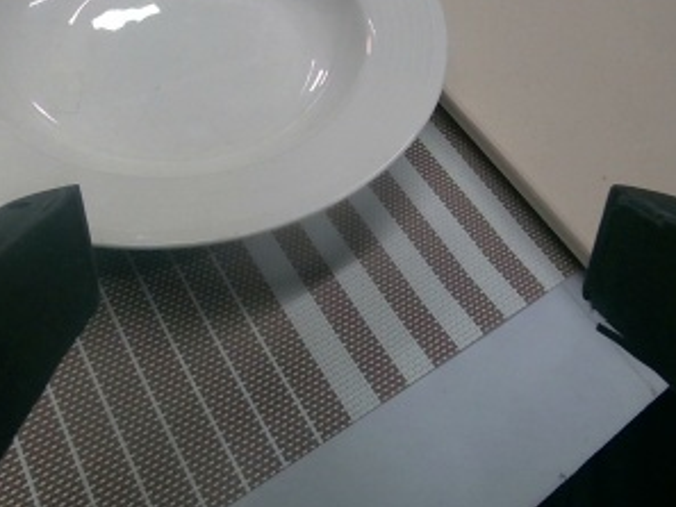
Guess how far pixel 378,80 is from the lens.
184 millimetres.
Quick one: pixel 89,69 nearer the lens than pixel 137,326? (Y/N)
N.
Compared with pixel 586,87, is pixel 317,453 closer to the camera? (Y/N)
Y.
Looking at this photo, what's the depth of pixel 221,464?
143 millimetres.
What's the camera depth reading for pixel 531,223?
203 millimetres.
